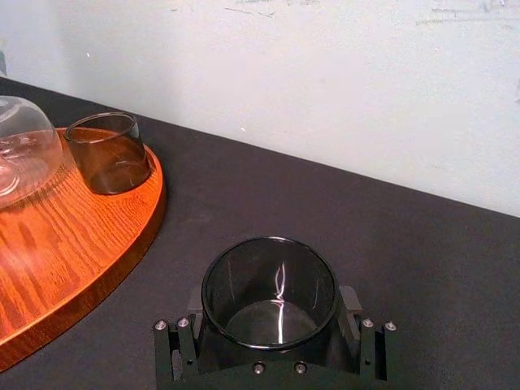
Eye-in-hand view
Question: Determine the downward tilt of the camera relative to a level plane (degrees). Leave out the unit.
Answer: 36

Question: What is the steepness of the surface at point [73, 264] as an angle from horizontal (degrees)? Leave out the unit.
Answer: 1

